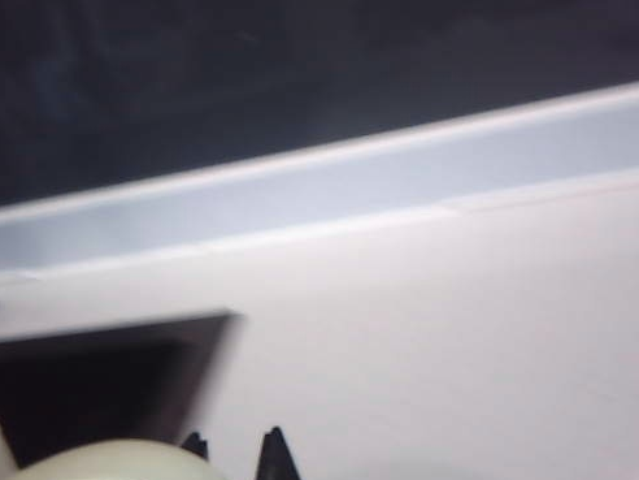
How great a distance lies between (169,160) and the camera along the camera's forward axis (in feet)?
1.465

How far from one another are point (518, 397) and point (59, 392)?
231mm

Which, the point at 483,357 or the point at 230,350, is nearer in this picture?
the point at 483,357

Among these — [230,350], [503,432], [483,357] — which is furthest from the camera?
[230,350]

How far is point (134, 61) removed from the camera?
41.7cm

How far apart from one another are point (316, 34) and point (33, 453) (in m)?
0.299

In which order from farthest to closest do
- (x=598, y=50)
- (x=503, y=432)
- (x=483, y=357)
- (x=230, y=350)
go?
(x=598, y=50)
(x=230, y=350)
(x=483, y=357)
(x=503, y=432)

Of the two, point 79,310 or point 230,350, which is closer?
point 230,350

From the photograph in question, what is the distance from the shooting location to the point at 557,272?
31.5cm

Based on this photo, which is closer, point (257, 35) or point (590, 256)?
point (590, 256)

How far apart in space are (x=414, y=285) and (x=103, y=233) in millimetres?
257

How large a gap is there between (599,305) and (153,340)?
234mm

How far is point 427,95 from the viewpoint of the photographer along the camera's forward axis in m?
0.407

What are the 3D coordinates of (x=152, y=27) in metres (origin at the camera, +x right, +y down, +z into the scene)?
(-0.117, -0.148, 0.406)

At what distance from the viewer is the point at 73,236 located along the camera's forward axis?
0.462 meters

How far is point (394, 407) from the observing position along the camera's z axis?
0.250 metres

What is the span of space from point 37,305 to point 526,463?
0.349 meters

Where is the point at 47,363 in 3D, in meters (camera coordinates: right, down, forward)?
(-0.159, 0.072, 0.343)

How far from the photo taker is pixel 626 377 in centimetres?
23.7

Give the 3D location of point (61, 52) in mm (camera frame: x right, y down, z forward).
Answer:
(-187, -136, 420)

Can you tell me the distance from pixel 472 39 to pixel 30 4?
306mm

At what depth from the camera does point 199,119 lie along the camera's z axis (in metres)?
0.430

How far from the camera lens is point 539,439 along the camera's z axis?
220mm
